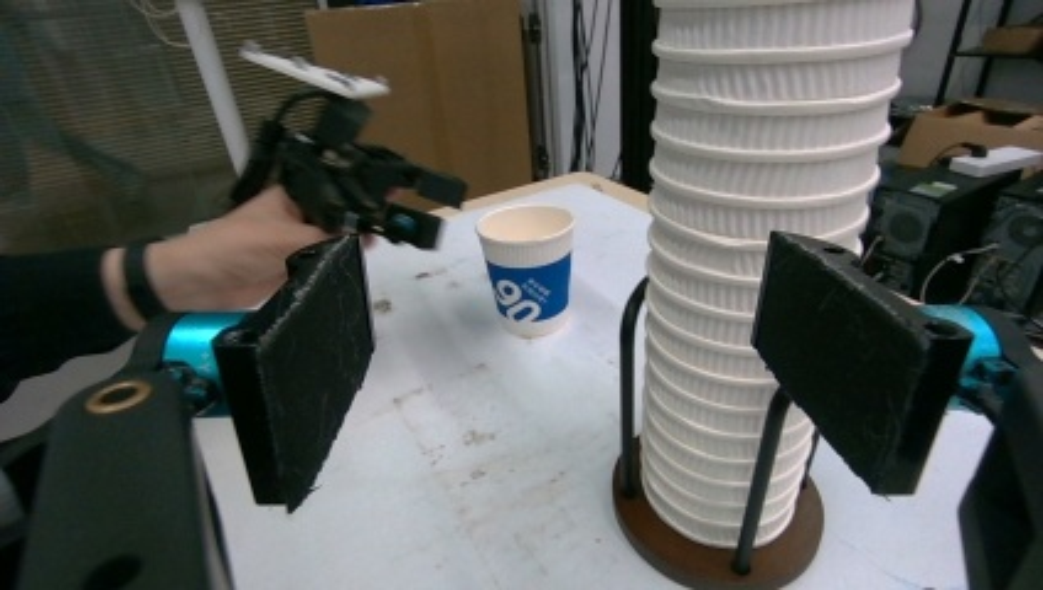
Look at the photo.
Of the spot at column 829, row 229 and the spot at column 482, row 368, the spot at column 829, row 229 is higher.
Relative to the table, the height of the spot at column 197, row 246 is 126 millimetres.
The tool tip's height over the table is 188 millimetres.
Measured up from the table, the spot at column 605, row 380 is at 0 millimetres.
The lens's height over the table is 252 millimetres.
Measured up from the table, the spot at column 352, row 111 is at 190 millimetres.
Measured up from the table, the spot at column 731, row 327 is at 137 millimetres.
